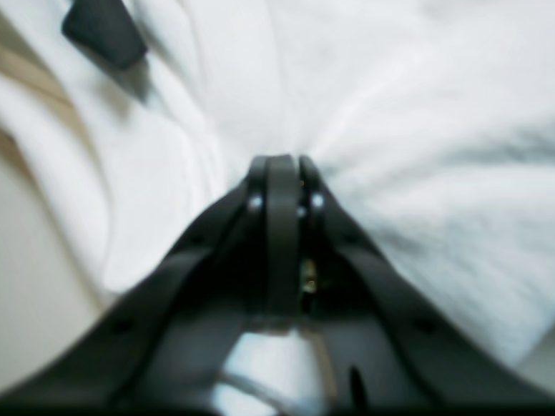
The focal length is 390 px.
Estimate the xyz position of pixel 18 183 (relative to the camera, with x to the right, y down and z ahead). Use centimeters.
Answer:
(-9.8, -0.9, 14.6)

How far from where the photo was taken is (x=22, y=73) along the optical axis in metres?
0.147

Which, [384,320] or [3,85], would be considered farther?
[3,85]

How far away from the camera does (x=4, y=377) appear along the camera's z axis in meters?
0.136

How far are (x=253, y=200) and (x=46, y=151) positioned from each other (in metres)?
0.088

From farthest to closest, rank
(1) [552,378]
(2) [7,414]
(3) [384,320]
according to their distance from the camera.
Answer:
(1) [552,378] → (3) [384,320] → (2) [7,414]

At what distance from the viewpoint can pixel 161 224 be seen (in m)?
0.130

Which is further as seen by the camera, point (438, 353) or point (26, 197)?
point (26, 197)

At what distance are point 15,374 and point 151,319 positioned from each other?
0.108 m

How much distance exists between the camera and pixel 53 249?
0.142 m

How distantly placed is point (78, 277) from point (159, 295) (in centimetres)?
8.6

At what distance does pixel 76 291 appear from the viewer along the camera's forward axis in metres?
0.140

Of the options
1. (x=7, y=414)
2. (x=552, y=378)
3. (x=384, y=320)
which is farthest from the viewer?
(x=552, y=378)

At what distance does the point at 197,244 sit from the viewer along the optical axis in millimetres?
88

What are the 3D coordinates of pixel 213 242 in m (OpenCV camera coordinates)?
(-0.014, 0.008, 0.087)

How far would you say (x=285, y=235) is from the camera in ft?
0.322

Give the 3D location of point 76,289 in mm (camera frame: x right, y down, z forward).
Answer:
(-72, 29, 140)

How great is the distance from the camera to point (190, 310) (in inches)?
2.91

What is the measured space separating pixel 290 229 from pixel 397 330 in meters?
0.041

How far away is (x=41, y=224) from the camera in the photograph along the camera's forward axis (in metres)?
0.143

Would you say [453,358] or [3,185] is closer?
[453,358]

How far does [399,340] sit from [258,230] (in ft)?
0.160

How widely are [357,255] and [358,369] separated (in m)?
0.023
